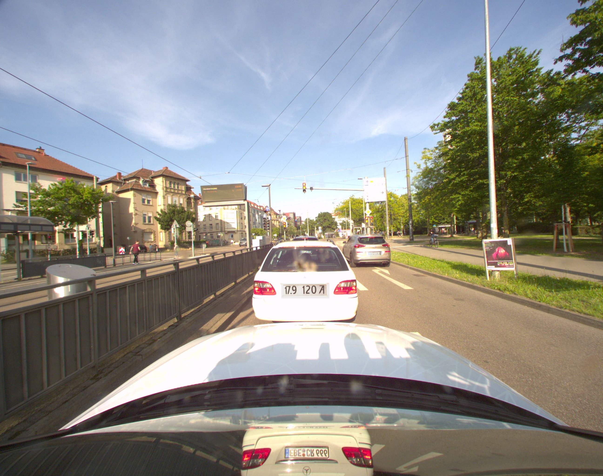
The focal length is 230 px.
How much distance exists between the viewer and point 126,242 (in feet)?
147

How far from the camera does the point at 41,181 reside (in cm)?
3297

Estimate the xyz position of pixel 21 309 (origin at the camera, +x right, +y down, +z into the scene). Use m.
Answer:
(-7.38, 1.88, 5.86)

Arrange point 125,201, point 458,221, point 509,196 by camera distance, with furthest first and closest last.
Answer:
point 125,201 → point 458,221 → point 509,196

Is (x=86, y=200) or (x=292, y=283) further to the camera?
(x=86, y=200)

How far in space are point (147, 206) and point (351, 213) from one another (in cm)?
5188

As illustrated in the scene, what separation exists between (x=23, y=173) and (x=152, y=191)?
1681 centimetres

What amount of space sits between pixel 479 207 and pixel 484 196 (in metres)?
2.36

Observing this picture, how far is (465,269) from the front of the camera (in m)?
8.31

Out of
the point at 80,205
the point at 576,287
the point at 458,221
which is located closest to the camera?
the point at 576,287

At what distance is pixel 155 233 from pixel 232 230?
1119 inches

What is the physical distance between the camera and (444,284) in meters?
6.86

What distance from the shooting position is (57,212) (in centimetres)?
2775

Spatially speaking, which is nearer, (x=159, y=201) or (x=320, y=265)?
(x=320, y=265)

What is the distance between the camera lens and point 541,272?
6803 millimetres

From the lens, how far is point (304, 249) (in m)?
3.56

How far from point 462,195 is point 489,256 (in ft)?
33.3

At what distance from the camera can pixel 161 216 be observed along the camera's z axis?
4204 cm

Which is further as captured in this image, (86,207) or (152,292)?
(86,207)

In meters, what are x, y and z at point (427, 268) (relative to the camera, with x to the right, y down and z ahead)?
(5.01, 1.29, 9.27)

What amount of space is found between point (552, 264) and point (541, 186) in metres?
5.97

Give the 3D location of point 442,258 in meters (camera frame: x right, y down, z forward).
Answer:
(6.93, 1.10, 11.44)

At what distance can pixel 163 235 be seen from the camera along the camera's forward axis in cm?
4710
